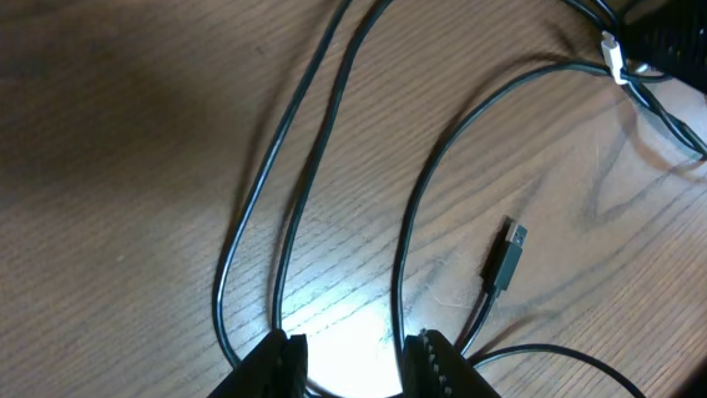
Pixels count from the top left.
The spot at pixel (136, 343) to the spot at pixel (585, 262), how far in centimeters?
Answer:
26.4
The spot at pixel (281, 177) to the spot at pixel (92, 190), how far in centimeters?
Answer:
8.3
The spot at pixel (398, 196) to the spot at pixel (412, 184), how far in centimeters?
Answer:
1.1
The spot at pixel (585, 262): more than 20 centimetres from the lens or not? (yes/no)
Answer:
yes
Say the depth of the spot at pixel (281, 177). Give it in centimeters.
Answer:
20.2
camera to the spot at pixel (412, 184) distance pls
Give it in centimeters.
Answer:
22.3
For this image, is the spot at pixel (92, 190) less than 35 centimetres away from the camera? (yes/no)
Answer:
yes
the spot at pixel (582, 354) further from lens than the spot at pixel (136, 343)
(yes/no)
Answer:
yes
